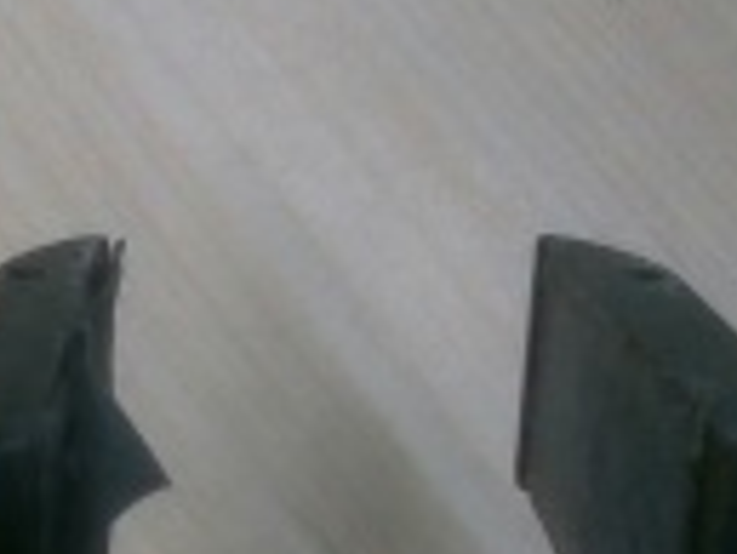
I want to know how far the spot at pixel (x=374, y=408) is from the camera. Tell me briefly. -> Roughly 0.147 m.
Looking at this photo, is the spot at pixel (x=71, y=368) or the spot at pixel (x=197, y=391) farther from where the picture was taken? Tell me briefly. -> My answer is the spot at pixel (x=197, y=391).
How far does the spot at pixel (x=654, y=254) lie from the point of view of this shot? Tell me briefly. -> Roughly 0.156 m from the viewpoint.
